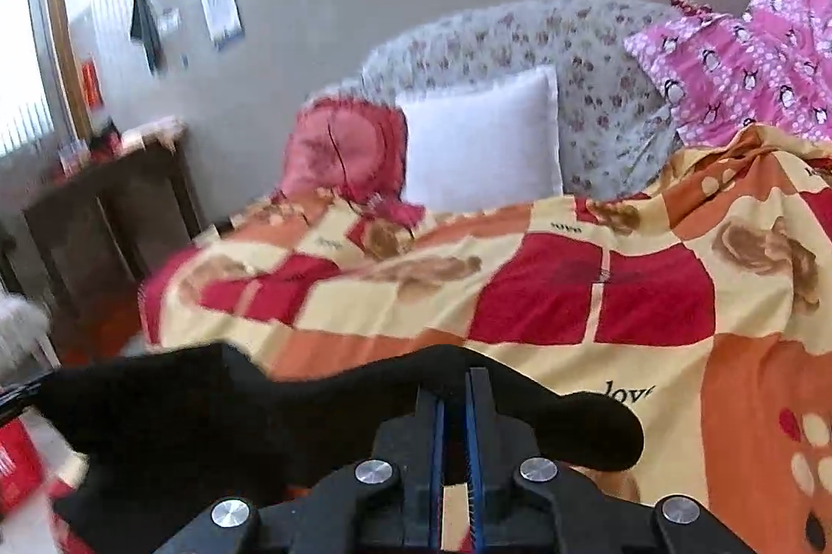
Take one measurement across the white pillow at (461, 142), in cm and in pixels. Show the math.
Real size ≈ 34.7 cm
Edge pixels: (407, 149), (557, 132)
Size in the image = √((557 - 407)² + (149 - 132)²) = 151 px
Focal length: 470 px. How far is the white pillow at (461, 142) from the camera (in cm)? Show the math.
Depth = focal length × real size / size in the image = 470 × 34.7 / 151 = 108.0 cm
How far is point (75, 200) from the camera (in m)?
1.415
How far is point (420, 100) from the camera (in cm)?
109.9
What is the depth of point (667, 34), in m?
0.878
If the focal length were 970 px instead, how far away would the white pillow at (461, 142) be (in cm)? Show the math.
Depth = focal length × real size / size in the image = 970 × 34.7 / 151 = 222.9 cm
